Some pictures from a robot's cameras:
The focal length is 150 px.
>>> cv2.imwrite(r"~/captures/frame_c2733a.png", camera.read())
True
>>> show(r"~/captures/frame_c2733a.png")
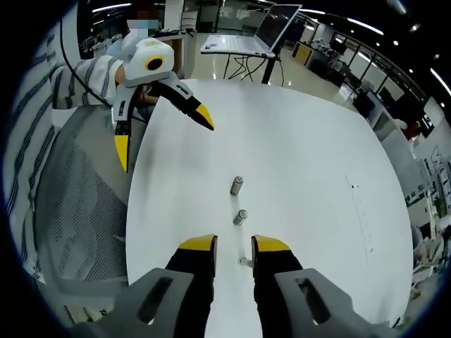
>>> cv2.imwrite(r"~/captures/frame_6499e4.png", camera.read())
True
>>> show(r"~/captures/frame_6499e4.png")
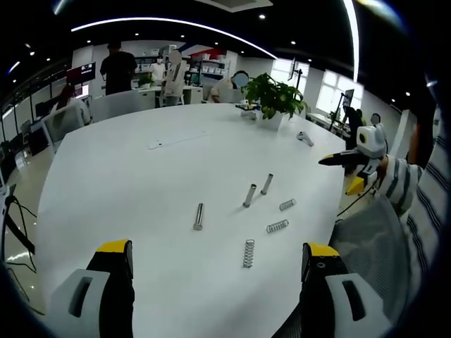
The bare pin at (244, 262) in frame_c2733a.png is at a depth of 197 mm.
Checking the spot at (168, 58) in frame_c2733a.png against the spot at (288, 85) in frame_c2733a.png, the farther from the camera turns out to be the spot at (288, 85) in frame_c2733a.png.
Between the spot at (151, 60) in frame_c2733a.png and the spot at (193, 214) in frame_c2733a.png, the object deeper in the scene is the spot at (193, 214) in frame_c2733a.png.
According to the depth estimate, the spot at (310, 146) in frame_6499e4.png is 757 mm from the camera.
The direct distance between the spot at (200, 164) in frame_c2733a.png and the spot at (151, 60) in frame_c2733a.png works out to 224 mm.
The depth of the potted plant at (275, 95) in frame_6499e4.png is 689 mm.
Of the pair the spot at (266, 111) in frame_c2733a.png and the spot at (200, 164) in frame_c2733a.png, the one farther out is the spot at (266, 111) in frame_c2733a.png.
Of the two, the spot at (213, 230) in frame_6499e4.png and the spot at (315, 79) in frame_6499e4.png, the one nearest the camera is the spot at (213, 230) in frame_6499e4.png.
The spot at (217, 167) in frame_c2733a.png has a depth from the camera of 312 mm.
